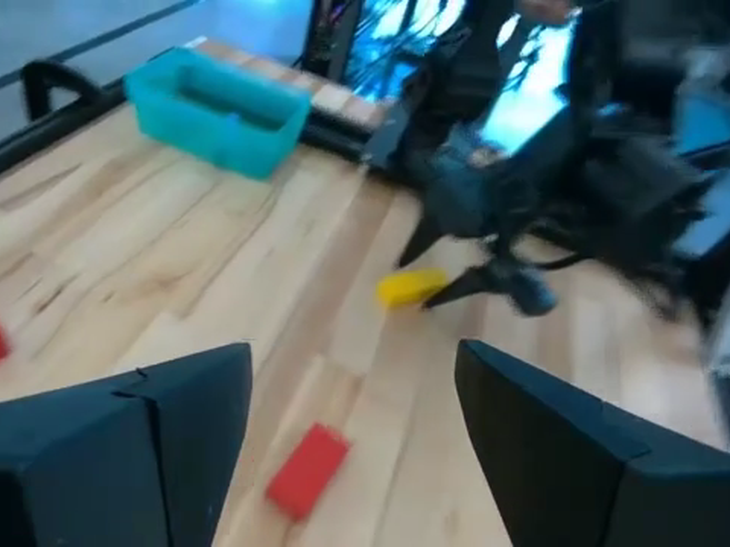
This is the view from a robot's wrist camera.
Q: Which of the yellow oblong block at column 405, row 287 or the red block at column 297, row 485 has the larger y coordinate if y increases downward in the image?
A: the red block
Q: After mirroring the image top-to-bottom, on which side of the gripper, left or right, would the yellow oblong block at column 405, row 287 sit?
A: right
